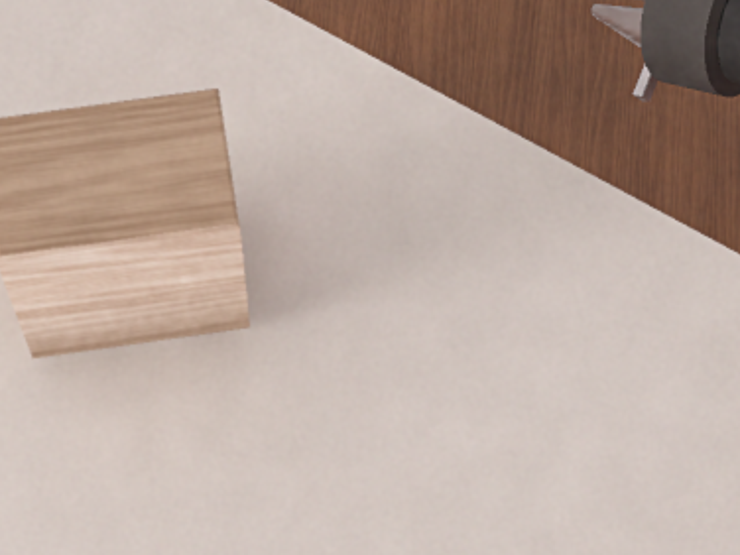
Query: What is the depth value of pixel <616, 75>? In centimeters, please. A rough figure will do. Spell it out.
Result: One hundred thirteen centimetres.
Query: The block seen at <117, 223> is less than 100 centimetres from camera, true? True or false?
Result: True.
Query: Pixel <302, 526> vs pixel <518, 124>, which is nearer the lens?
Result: Pixel <302, 526>.
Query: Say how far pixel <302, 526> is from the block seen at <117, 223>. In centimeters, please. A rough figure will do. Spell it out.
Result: Nine centimetres.
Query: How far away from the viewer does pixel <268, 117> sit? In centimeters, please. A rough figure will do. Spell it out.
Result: Fifty-two centimetres.
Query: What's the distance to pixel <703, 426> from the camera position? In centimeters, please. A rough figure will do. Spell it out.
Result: Forty-eight centimetres.
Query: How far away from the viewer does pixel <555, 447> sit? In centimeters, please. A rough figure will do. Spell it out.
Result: Forty-eight centimetres.
